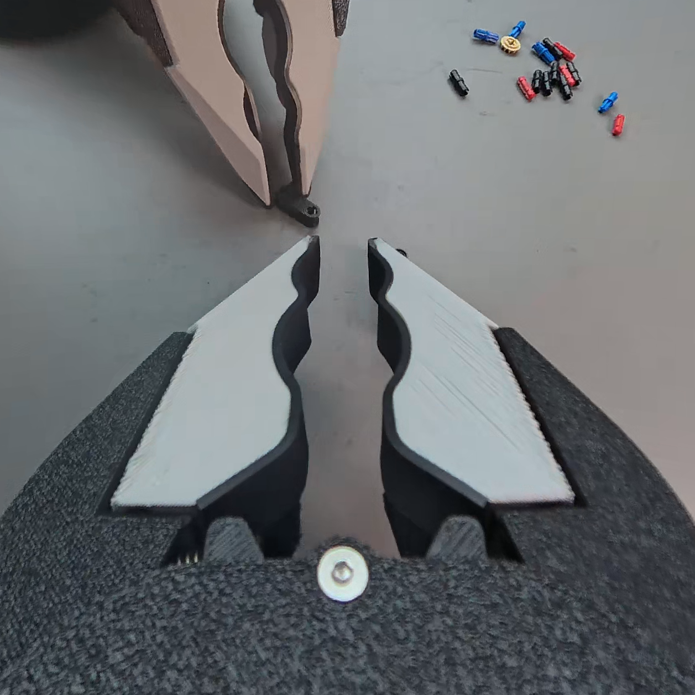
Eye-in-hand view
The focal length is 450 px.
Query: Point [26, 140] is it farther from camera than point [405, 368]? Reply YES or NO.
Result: YES.
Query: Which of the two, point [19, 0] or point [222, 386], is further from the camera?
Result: Point [19, 0].
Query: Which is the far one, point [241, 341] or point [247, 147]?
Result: Point [247, 147].
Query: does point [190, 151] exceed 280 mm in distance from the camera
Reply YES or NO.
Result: NO.
